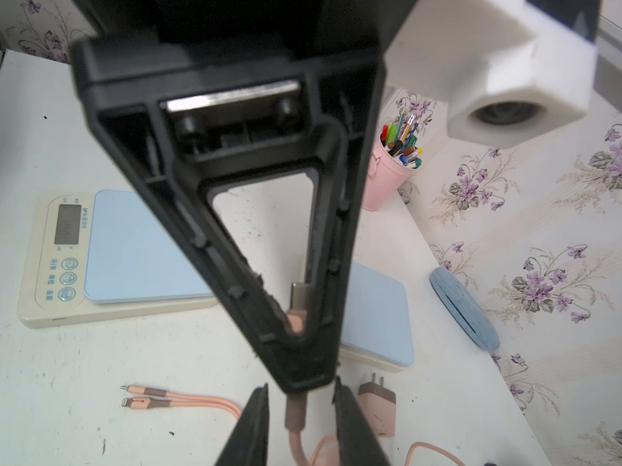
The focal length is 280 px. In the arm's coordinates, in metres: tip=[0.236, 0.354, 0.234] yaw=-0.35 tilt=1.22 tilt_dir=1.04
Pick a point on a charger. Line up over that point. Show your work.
Charger: at (375, 398)
Spot straight below the gripper: (186, 461)
Offset right in the picture ~ 0.196 m
Offset up in the picture ~ 0.065 m
Picture right, in the arm's axes = (cos(yaw), sin(yaw)) = (cos(-0.35), sin(-0.35)) = (0.939, -0.343)
Picture up, in the arm's axes = (-sin(yaw), cos(yaw)) = (0.343, 0.939)
Move = offset right * picture right + offset up * picture up = 0.196 * (0.939, -0.343) + 0.065 * (0.343, 0.939) = (0.206, -0.006) m
New position = tip + move = (0.236, 0.354) + (0.206, -0.006) = (0.442, 0.348) m
Distance to move = sqrt(0.206**2 + (-0.006)**2) = 0.206 m
Lined up to begin with (within 0.02 m)? 0.206 >= 0.02, so no
